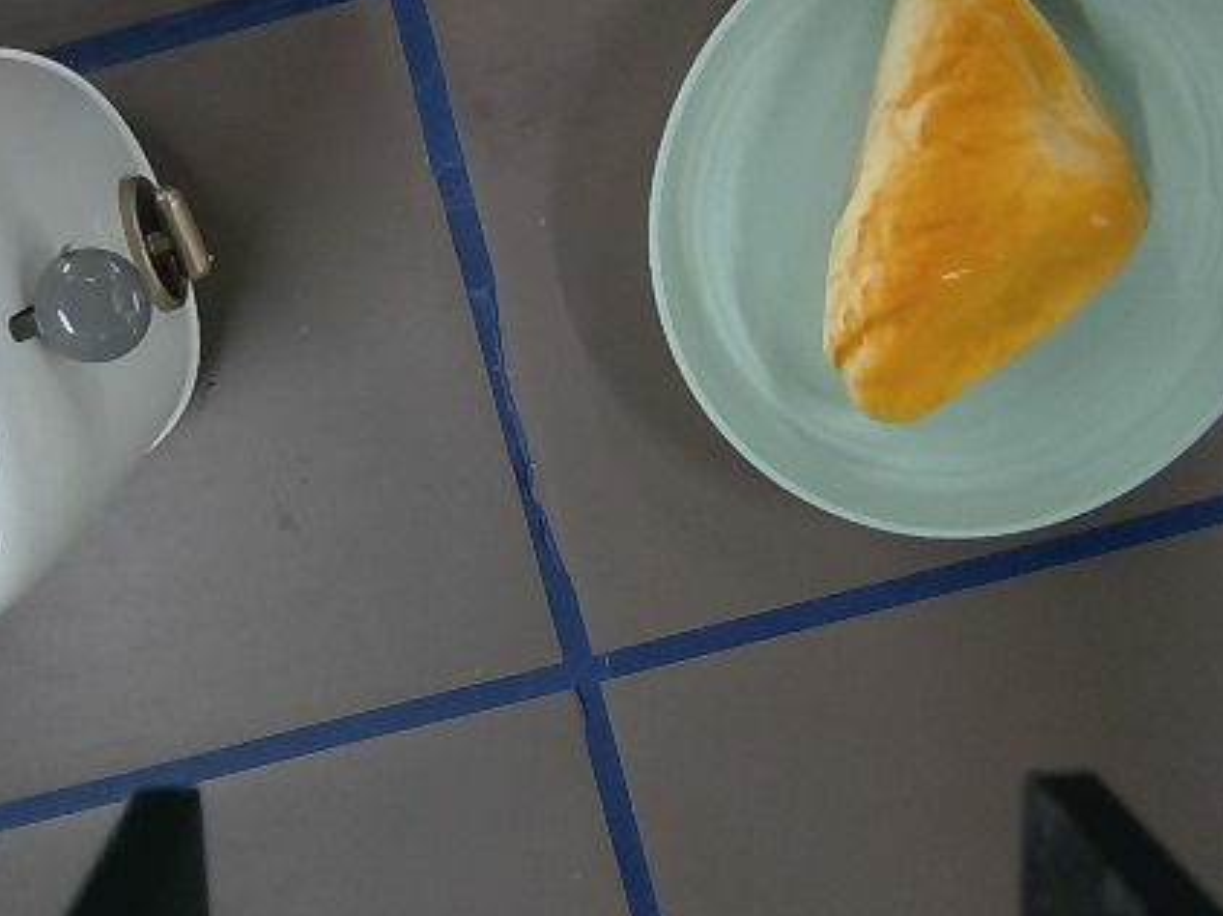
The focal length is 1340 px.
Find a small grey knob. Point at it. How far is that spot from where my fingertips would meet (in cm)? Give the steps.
Where the fingertips would meet: at (606, 816), depth ≈ 16.0 cm
Small grey knob: at (88, 308), depth ≈ 28.1 cm
Ahead = object depth - fingertip depth = 28.1 - 16.0 = 12.1 cm
Right of the fingertips ≈ -10.0 cm
Down from the fingertips ≈ -6.1 cm
Distance = sqrt(ahead^2 + right^2 + down^2) = sqrt(12.1^2 + (-10.0)^2 + (-6.1)^2) = 16.8 cm
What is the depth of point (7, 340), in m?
0.28
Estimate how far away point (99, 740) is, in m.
0.46
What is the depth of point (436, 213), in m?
0.42
